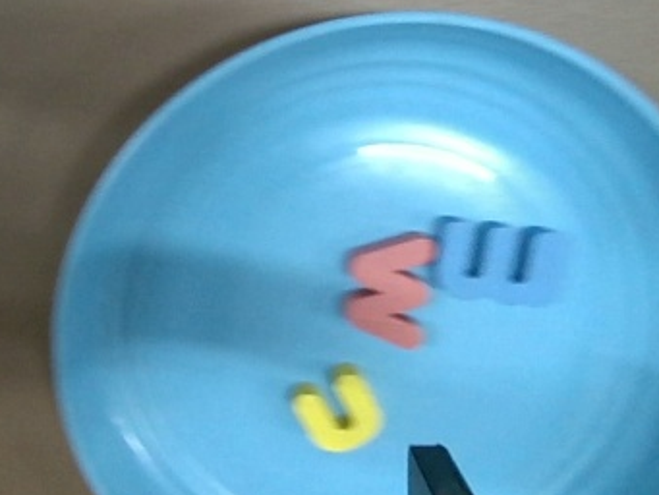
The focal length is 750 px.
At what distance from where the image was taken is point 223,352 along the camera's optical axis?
23.8 cm

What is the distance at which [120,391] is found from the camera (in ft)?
0.749

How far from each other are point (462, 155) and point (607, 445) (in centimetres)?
10.6

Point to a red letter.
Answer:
(391, 287)

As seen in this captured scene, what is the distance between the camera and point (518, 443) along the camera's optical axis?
259mm

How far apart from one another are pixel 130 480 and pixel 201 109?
11.7 centimetres

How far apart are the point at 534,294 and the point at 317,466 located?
8.9cm

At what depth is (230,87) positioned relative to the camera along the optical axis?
200 millimetres

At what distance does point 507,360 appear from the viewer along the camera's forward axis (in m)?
0.251

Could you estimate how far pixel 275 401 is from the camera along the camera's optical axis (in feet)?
0.805

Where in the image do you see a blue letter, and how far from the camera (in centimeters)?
[495, 262], 23.9 centimeters

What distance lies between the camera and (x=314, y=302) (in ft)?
0.781

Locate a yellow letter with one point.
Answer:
[339,410]

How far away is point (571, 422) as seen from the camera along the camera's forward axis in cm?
25.8

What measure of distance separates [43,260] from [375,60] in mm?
119

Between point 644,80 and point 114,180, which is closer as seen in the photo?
point 114,180

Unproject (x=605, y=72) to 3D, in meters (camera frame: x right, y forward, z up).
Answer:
(0.075, 0.210, 0.048)

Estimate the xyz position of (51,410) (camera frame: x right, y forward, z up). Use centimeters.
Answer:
(-9.2, 24.3, -5.4)

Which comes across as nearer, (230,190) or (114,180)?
(114,180)
